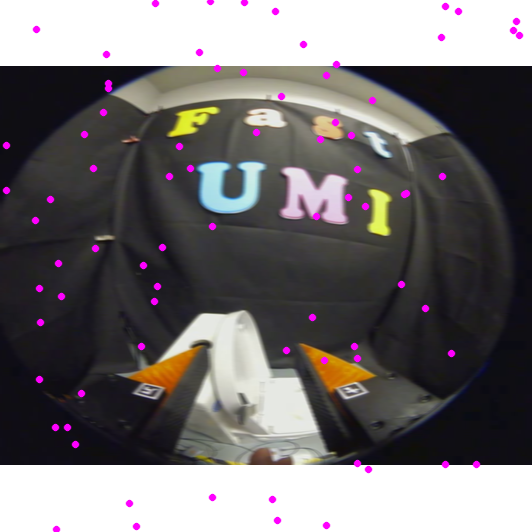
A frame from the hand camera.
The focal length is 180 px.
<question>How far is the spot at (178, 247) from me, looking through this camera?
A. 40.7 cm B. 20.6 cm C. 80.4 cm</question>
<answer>C. 80.4 cm</answer>
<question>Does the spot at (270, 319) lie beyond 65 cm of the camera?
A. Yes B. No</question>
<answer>A. Yes</answer>
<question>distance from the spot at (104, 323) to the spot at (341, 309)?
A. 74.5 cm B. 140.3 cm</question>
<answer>B. 140.3 cm</answer>
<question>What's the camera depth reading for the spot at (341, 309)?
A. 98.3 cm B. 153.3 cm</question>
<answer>A. 98.3 cm</answer>
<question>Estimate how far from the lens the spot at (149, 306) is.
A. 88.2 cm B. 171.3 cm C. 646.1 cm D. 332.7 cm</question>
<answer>A. 88.2 cm</answer>
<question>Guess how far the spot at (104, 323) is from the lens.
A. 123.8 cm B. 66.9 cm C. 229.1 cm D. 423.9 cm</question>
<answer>B. 66.9 cm</answer>
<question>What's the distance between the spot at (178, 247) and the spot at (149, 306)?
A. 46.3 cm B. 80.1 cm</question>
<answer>A. 46.3 cm</answer>
